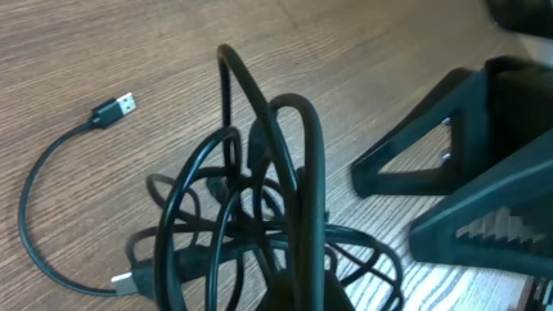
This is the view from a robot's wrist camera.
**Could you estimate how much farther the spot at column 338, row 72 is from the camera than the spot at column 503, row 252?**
Roughly 282 mm.

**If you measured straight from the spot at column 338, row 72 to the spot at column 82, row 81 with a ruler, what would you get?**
Roughly 239 mm.

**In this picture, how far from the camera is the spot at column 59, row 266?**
Roughly 247 mm.

